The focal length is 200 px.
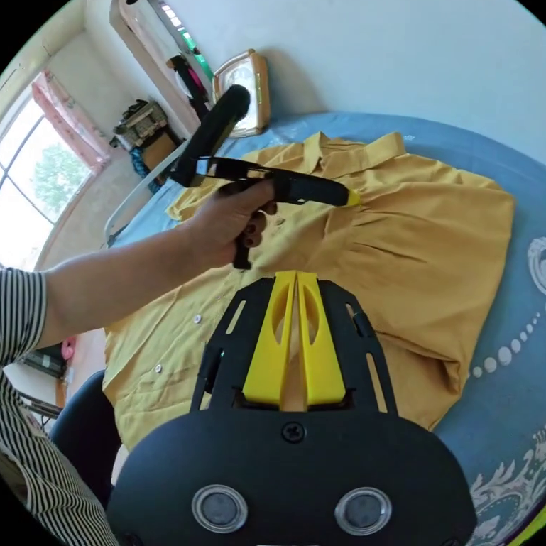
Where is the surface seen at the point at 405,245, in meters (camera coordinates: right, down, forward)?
(0.172, -0.038, 0.224)

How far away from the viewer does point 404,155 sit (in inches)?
11.30

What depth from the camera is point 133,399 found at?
0.301 metres

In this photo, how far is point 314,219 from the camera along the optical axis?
1.080ft

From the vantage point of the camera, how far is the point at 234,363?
6.9 centimetres

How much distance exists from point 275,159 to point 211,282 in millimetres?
364

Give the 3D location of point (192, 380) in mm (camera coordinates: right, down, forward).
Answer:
(-130, 164, 272)

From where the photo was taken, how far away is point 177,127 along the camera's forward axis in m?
1.710

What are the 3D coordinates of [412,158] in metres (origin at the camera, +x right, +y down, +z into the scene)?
(0.254, -0.220, 0.281)

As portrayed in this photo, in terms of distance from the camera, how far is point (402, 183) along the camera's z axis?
24.9 cm

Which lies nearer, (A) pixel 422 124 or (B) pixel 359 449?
(B) pixel 359 449

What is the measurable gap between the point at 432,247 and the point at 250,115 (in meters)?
0.865

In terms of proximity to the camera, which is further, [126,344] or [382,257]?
[126,344]

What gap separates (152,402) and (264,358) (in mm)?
364

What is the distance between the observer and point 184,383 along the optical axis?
0.907 feet

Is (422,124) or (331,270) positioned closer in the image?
(331,270)

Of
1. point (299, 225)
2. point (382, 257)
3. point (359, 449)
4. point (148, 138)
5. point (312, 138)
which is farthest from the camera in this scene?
point (148, 138)

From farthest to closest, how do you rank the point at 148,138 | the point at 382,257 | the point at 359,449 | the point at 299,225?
the point at 148,138 → the point at 299,225 → the point at 382,257 → the point at 359,449

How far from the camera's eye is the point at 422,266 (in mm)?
200

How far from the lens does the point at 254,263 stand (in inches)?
13.35

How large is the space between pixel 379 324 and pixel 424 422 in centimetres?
11.7

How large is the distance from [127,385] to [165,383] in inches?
5.65
